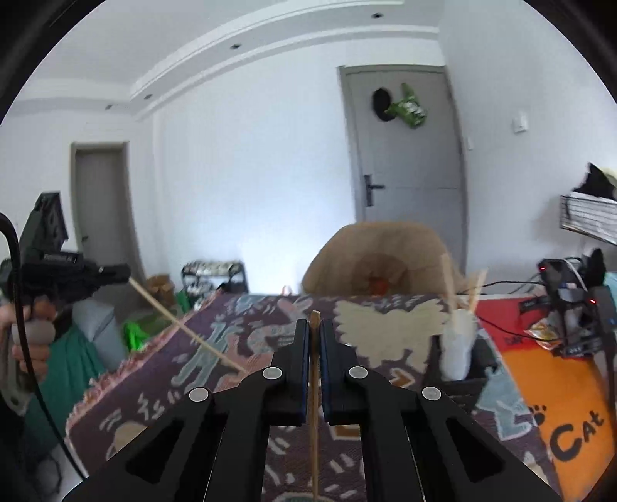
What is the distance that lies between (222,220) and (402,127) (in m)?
1.690

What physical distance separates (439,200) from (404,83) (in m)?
0.951

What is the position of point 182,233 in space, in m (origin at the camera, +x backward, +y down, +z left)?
(-2.188, -0.337, 1.350)

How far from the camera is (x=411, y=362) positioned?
34.0 cm

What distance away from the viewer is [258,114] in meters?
1.636

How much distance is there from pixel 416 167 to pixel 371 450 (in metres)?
1.792

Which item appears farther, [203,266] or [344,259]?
[203,266]

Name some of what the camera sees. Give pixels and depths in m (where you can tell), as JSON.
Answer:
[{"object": "tan beanbag chair", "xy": [385, 258], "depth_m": 0.767}, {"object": "white cup", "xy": [459, 347], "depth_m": 0.155}, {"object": "black basket", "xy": [479, 367], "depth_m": 0.155}, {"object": "patterned cloth", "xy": [161, 394], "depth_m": 0.295}, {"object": "wooden chopstick", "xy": [315, 405]}, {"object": "grey door", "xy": [408, 146], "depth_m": 1.460}]

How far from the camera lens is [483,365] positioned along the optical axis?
5.99 inches

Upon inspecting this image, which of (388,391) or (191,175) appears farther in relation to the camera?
(191,175)

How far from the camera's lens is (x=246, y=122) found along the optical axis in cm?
168.1

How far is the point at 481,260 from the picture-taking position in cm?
128.1

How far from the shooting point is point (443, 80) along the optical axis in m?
1.190

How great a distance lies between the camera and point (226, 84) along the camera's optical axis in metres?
1.595

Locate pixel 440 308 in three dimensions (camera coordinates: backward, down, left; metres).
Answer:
(-0.483, 0.098, -0.293)

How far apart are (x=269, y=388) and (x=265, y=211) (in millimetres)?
1923

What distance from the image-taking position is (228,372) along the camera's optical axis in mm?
360
